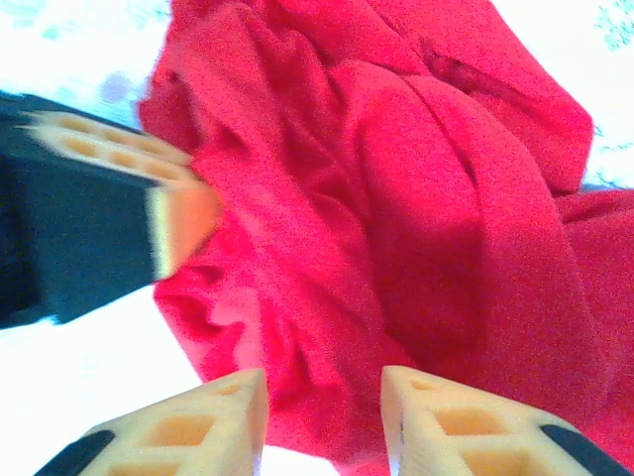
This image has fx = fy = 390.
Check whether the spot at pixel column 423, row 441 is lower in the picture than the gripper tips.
Yep
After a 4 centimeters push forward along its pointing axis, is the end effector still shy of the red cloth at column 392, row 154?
Yep
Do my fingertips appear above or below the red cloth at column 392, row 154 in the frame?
Below
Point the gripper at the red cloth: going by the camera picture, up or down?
Up
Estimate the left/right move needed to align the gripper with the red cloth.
Right: 3 centimeters
